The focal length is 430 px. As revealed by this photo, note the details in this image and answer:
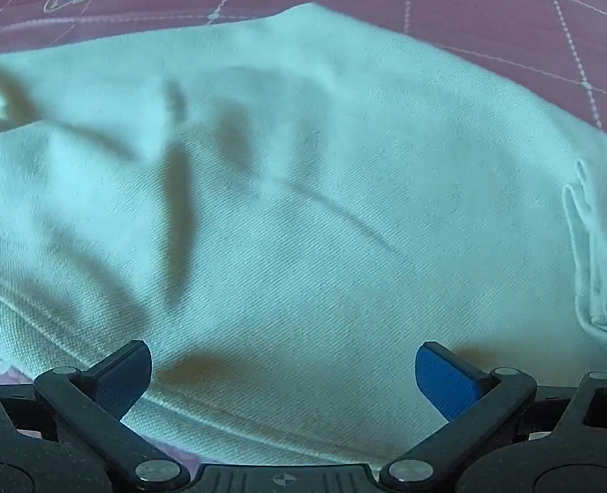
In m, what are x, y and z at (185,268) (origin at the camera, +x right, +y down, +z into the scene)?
(-0.049, 0.009, 0.176)

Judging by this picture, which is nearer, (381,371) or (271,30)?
(381,371)

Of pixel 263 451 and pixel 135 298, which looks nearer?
pixel 263 451

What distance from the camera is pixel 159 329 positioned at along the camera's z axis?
0.533ft

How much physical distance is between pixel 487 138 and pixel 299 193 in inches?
4.32

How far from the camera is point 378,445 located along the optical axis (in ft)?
0.479

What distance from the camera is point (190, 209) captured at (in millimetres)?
186

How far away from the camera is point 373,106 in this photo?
228mm

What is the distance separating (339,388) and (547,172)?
0.523ft

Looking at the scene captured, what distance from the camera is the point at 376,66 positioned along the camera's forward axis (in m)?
0.238

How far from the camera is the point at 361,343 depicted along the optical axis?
16.4 cm

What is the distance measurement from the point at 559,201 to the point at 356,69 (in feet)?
0.453

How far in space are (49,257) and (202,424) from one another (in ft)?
0.333

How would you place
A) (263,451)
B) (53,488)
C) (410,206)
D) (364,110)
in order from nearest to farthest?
(53,488) < (263,451) < (410,206) < (364,110)

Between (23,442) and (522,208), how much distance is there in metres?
0.215

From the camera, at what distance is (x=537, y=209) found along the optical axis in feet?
0.637

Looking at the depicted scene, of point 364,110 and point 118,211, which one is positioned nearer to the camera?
point 118,211

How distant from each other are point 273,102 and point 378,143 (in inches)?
2.50

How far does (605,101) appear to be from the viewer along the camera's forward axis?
0.837ft

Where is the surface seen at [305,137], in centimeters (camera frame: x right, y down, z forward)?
(0.1, -5.6, 21.6)

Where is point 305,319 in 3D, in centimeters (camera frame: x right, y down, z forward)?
(0.1, 2.9, 16.8)

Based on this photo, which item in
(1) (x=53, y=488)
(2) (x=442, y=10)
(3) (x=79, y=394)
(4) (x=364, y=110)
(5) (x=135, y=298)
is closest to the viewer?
(1) (x=53, y=488)

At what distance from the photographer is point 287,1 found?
0.306m
